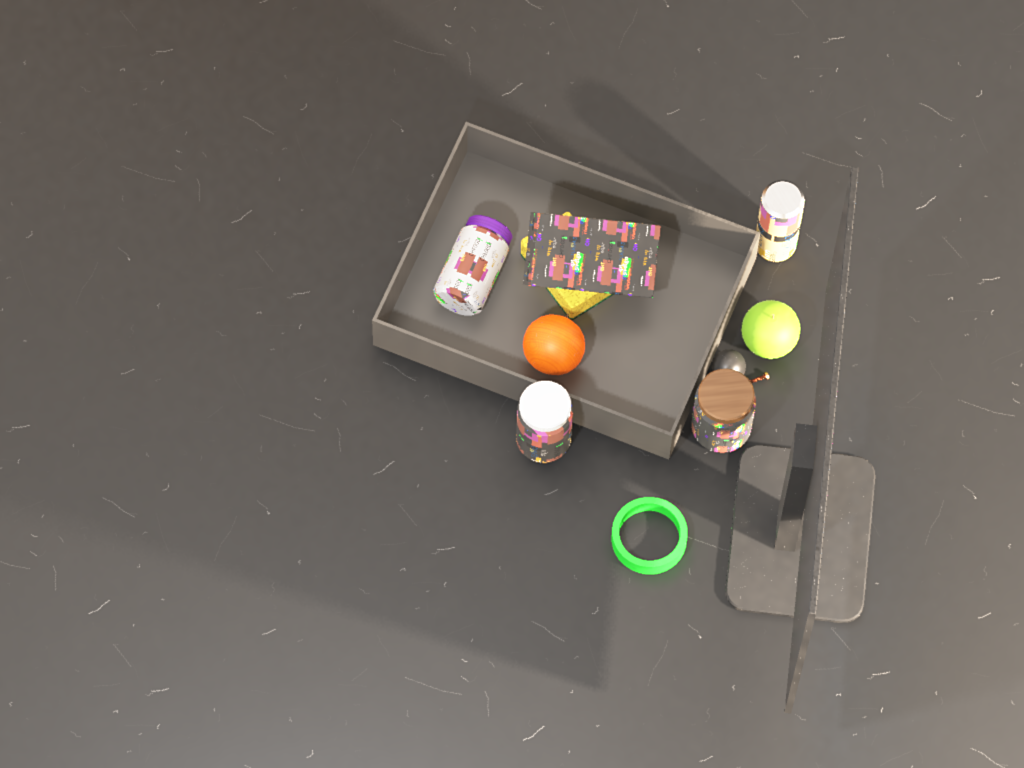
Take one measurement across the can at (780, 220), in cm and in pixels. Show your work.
True span ≈ 5.2 cm
Edge pixels: (758, 217), (799, 224)
Span in the image = √((799 − 758)² + (224 − 217)²) = 42 px
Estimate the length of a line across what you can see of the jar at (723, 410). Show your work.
True span ≈ 7.2 cm
Edge pixels: (694, 406), (753, 414)
Span in the image = √((753 − 694)² + (414 − 406)²) = 60 px
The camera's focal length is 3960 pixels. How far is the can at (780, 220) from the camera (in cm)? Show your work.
Depth = focal length × true span / span in the image = 3960 × 5.2 / 42 = 490.3 cm
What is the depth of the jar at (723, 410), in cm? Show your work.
Depth = focal length × true span / span in the image = 3960 × 7.2 / 60 = 475.2 cm
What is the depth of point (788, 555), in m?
4.858
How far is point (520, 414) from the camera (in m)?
4.836
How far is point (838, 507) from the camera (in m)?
4.884
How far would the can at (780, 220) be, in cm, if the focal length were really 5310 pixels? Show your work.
Depth = focal length × true span / span in the image = 5310 × 5.2 / 42 = 657.4 cm
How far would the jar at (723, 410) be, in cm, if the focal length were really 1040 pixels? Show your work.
Depth = focal length × true span / span in the image = 1040 × 7.2 / 60 = 124.8 cm
